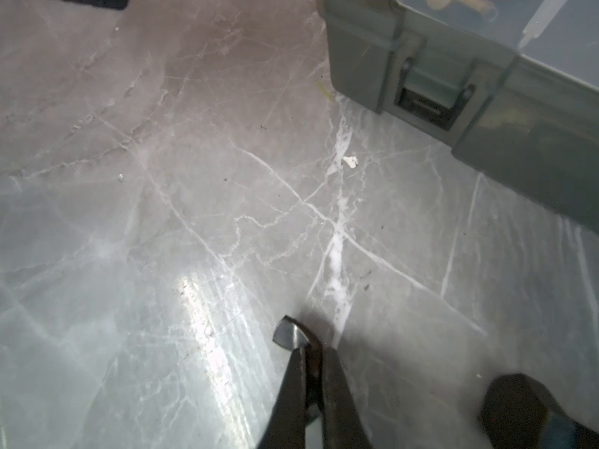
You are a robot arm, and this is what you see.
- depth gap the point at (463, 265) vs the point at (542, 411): 3.3 cm
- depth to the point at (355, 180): 12.3 cm
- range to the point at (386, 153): 12.4 cm
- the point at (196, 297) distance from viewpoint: 12.3 cm
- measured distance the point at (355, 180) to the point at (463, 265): 6.0 cm
